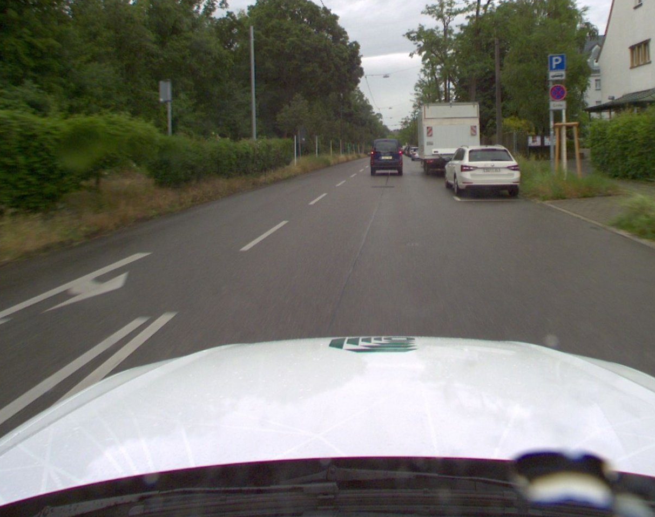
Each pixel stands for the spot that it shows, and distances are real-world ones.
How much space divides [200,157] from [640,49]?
25.3 meters

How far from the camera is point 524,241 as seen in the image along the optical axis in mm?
7877

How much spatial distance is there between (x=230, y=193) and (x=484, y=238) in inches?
449

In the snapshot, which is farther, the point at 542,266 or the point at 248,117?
the point at 248,117

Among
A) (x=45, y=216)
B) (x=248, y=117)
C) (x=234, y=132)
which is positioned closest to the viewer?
(x=45, y=216)

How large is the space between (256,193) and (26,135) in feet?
32.7

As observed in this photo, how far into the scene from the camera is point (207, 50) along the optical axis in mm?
35171

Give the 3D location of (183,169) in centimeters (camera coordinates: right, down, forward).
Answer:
(-408, -257, 1520)

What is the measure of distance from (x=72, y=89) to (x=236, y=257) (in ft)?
50.4

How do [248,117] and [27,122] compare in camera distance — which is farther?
[248,117]

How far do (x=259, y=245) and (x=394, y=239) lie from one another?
83.7 inches

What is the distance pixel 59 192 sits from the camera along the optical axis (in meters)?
9.90

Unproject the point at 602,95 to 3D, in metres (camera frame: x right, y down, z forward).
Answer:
(18.32, -10.40, 32.08)

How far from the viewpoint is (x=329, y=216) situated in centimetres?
1147

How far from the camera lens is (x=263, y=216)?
1193cm

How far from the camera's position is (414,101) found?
6738 cm

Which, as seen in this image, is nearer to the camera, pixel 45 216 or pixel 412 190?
pixel 45 216

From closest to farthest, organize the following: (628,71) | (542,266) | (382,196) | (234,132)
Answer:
1. (542,266)
2. (382,196)
3. (628,71)
4. (234,132)

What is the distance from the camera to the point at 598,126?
18885 millimetres

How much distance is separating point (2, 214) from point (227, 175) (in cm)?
1078

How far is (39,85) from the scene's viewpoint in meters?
17.9

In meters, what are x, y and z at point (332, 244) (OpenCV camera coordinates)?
(0.11, -0.24, 8.23)

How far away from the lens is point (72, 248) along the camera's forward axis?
30.3ft
